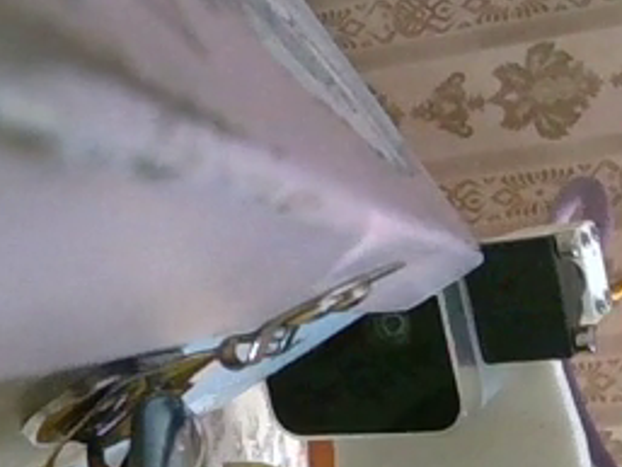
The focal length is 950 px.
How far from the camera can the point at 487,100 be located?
70.6 centimetres

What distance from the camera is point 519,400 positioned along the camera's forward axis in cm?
19.5

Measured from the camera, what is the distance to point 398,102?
0.716 metres

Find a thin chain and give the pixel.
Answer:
(306, 313)

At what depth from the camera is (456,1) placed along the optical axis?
698 millimetres

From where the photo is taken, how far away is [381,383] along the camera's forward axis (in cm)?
18.9

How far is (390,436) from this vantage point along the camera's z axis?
201mm
